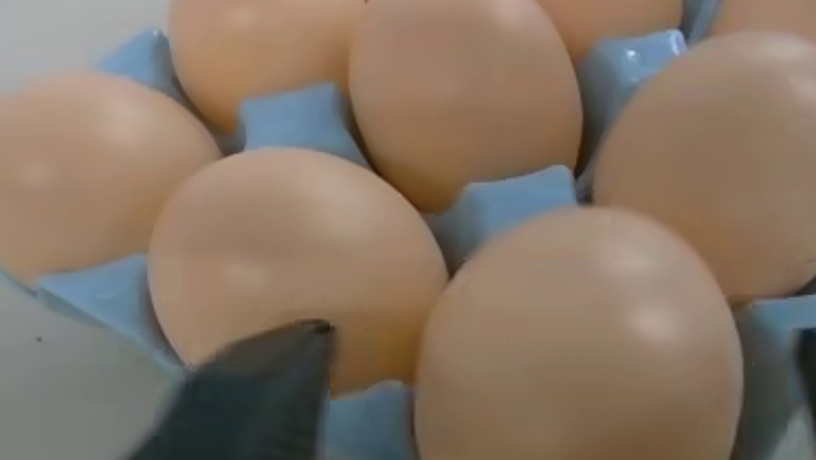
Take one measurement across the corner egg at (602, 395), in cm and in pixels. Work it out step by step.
Real span ~ 3.8 cm
Edge pixels: (414, 395), (742, 395)
Apparent span = 742 - 414 = 328 px
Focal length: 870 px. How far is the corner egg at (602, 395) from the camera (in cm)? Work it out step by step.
Depth = focal length * real span / apparent span = 870 * 3.8 / 328 = 10.1 cm
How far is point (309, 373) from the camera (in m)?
0.089
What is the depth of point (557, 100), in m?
0.152
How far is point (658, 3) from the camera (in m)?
0.178
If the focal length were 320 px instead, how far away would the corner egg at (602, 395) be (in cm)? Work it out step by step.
Depth = focal length * real span / apparent span = 320 * 3.8 / 328 = 3.7 cm
